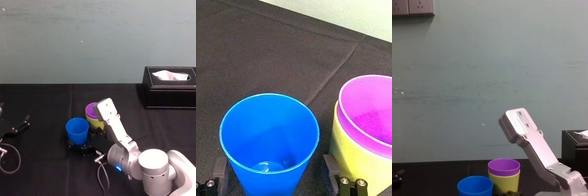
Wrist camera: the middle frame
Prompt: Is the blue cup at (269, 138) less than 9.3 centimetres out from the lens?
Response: No.

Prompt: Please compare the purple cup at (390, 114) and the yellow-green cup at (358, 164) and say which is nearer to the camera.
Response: The yellow-green cup.

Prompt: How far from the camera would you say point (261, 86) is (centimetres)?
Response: Around 29.6 centimetres.

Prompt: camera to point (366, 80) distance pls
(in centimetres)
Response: Around 17.4 centimetres.

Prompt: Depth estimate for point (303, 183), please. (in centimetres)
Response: Around 21.0 centimetres.

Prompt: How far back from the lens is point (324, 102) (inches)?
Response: Around 11.2 inches.

